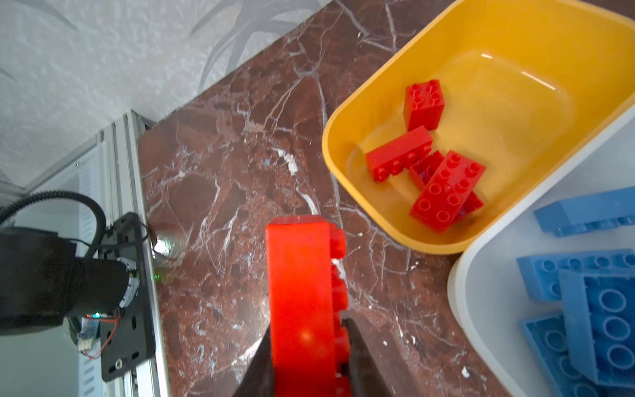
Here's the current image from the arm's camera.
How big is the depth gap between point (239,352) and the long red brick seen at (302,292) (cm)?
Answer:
17.9 centimetres
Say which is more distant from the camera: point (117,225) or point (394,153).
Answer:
point (117,225)
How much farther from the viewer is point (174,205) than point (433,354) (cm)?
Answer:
14.0 centimetres
